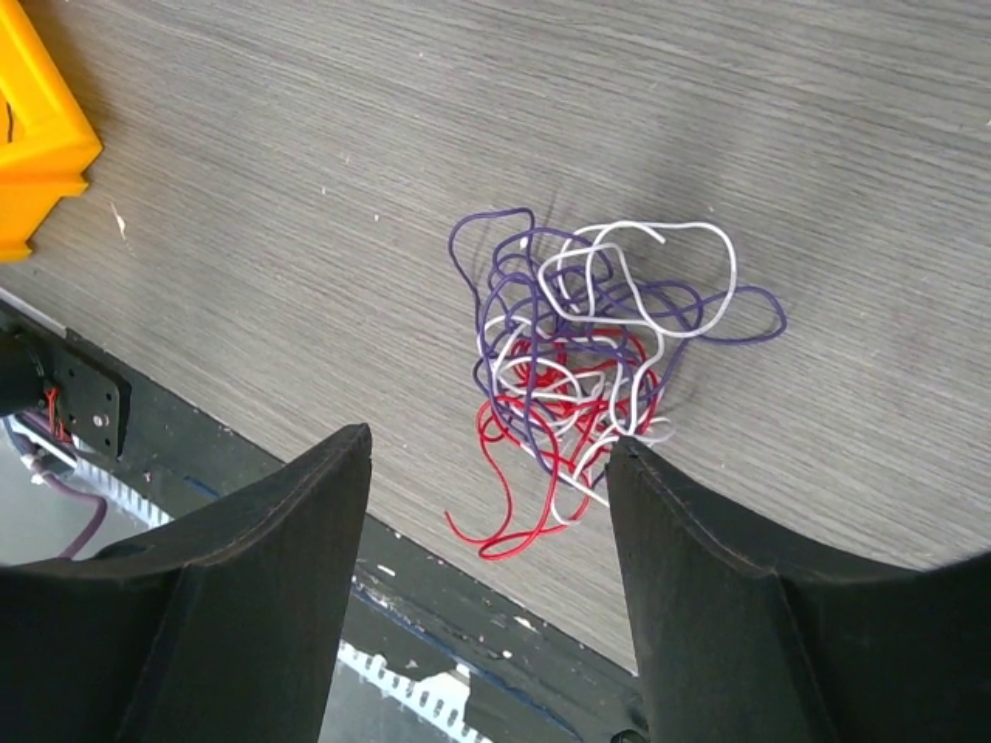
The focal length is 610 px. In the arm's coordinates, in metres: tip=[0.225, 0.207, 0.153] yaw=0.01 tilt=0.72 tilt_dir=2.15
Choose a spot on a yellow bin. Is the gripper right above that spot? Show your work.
Yellow bin: pixel (50, 143)
Spot straight below the gripper: (622, 334)
Error right in the image: about -0.312 m
Error up in the image: about 0.085 m
Image right, in the arm's axes = (cos(yaw), sin(yaw)) = (cos(0.01), sin(0.01)) = (1.000, 0.010)
Image up, in the arm's axes = (-sin(yaw), cos(yaw)) = (-0.010, 1.000)
Move = error right * image right + error up * image up = -0.312 * (1.000, 0.010) + 0.085 * (-0.010, 1.000) = (-0.313, 0.082) m
Target = tip + move = (0.225, 0.207) + (-0.313, 0.082) = (-0.088, 0.289) m
Distance to move = sqrt((-0.313)^2 + 0.082^2) = 0.324 m
Lined up (within 0.02 m)? 0.324 >= 0.02, so no
